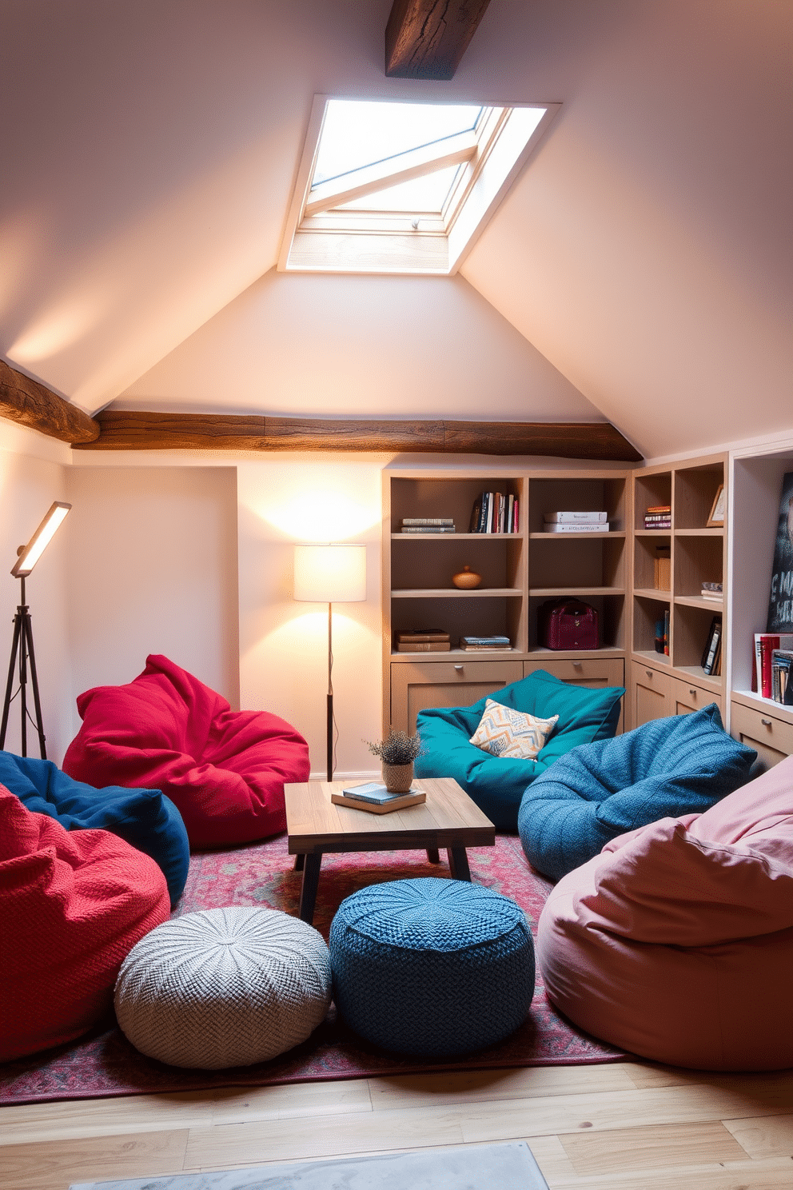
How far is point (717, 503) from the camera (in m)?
4.547
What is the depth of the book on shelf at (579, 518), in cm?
538.3
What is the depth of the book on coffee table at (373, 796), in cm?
355.9
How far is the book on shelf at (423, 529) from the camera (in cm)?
530.9
